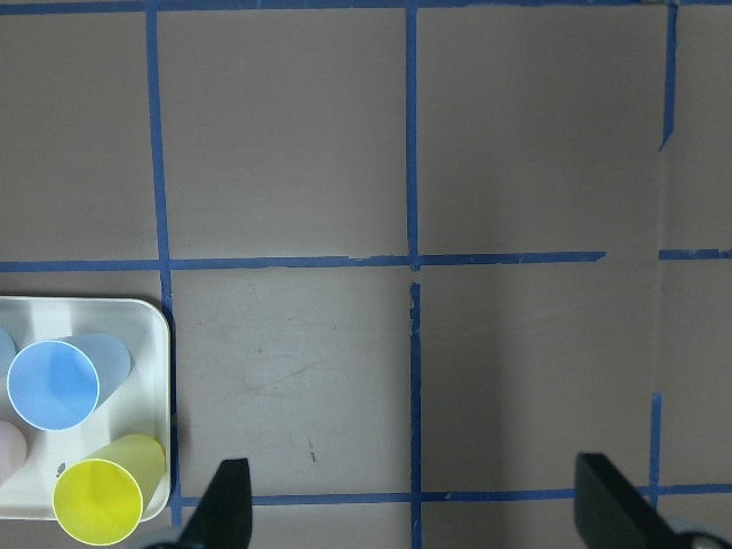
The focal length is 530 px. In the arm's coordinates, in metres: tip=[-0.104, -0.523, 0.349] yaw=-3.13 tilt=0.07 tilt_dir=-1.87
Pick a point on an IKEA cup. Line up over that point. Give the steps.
IKEA cup: at (62, 378)
Going straight down, the gripper lands at: (378, 317)
Error right in the image ≈ -0.288 m
Error up in the image ≈ -0.045 m
Image right, in the arm's axes = (cos(yaw), sin(yaw)) = (cos(-3.13), sin(-3.13)) = (-1.000, -0.012)
Image up, in the arm's axes = (-sin(yaw), cos(yaw)) = (0.012, -1.000)
Move = error right × image right + error up × image up = -0.288 × (-1.000, -0.012) + (-0.045) × (0.012, -1.000) = (0.287, 0.048) m
New position = tip + move = (-0.104, -0.523) + (0.287, 0.048) = (0.183, -0.475) m
Length of the move = √(0.287² + 0.048²) = 0.291 m
Lined up before the move (within 0.02 m)? 0.291 ≥ 0.02, so no
